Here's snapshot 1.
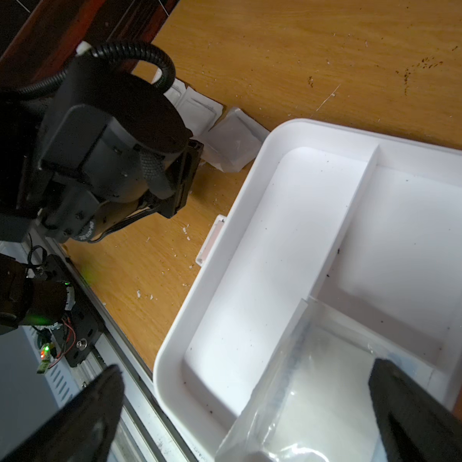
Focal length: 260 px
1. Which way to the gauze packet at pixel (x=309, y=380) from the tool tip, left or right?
Should be right.
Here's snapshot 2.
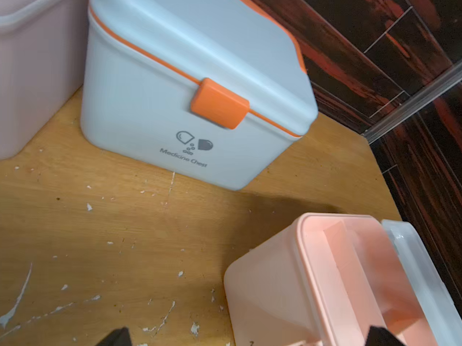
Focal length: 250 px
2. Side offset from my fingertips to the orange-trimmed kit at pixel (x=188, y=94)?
It's 4.8 cm left.
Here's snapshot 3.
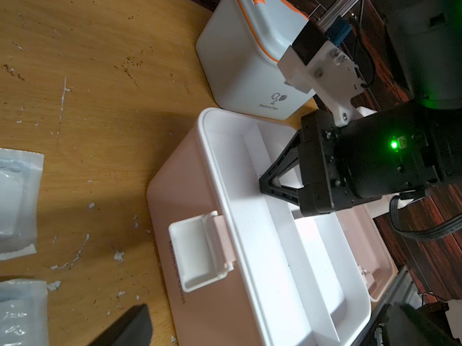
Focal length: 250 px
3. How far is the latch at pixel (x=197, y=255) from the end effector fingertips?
I estimate 9.0 cm.
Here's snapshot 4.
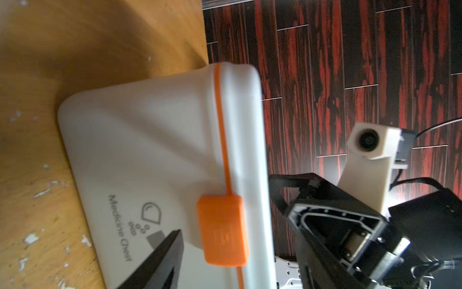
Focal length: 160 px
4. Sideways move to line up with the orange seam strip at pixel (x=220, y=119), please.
1.0 cm left, more or less.
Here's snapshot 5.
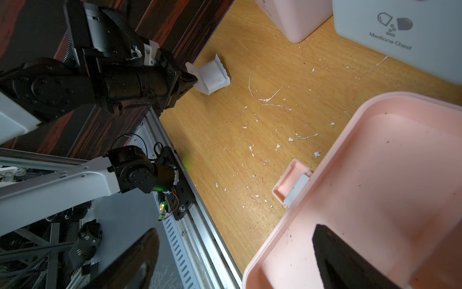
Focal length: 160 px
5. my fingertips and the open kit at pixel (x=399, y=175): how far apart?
Approximately 14.2 cm.
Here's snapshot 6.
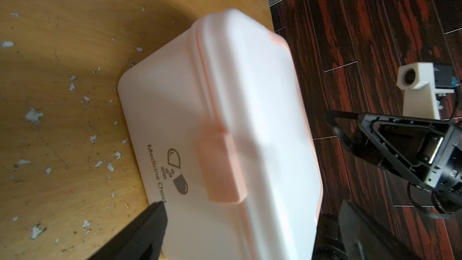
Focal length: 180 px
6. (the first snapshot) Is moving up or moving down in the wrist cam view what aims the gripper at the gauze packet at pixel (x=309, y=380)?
Nudge it down.
